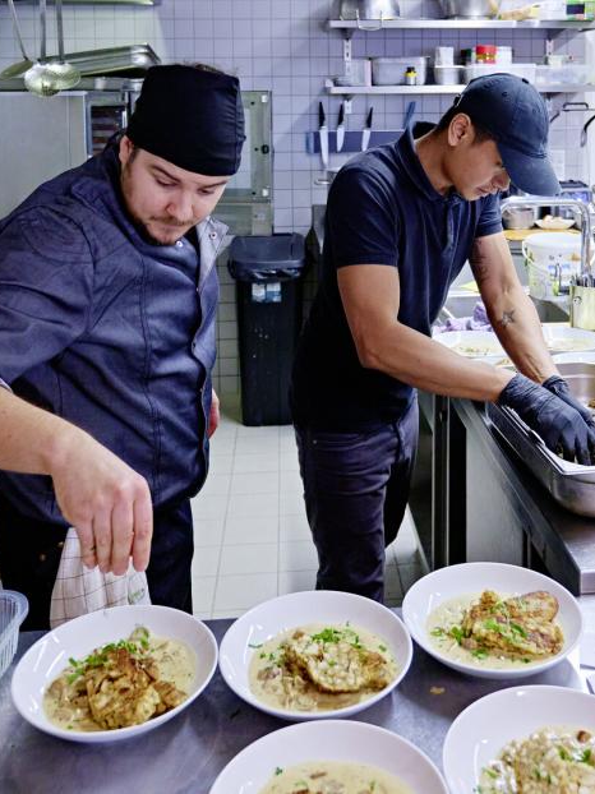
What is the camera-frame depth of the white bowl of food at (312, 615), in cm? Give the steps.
Edges: (218, 663), (413, 648)
Actual size across the line of sight ≈ 26.8 cm
Apparent size = √((413 - 218)² + (663 - 648)²) = 196 px
Focal length ≈ 990 px
Depth = focal length × actual size / apparent size = 990 × 26.8 / 196 = 135.4 cm
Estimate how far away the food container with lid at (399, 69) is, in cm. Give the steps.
Edges: (371, 71), (427, 71)
Actual size across the line of sight ≈ 31.2 cm
Apparent size = 427 - 371 = 56 px
Depth = focal length × actual size / apparent size = 990 × 31.2 / 56 = 551.6 cm
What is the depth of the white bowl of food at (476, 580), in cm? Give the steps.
Edges: (402, 617), (583, 617)
Actual size across the line of sight ≈ 26.2 cm
Apparent size = 583 - 402 = 181 px
Depth = focal length × actual size / apparent size = 990 × 26.2 / 181 = 143.3 cm
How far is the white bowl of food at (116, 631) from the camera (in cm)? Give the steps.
Edges: (12, 703), (216, 642)
Actual size across the line of sight ≈ 28.4 cm
Apparent size = √((216 - 12)² + (703 - 642)²) = 213 px
Depth = focal length × actual size / apparent size = 990 × 28.4 / 213 = 132.0 cm
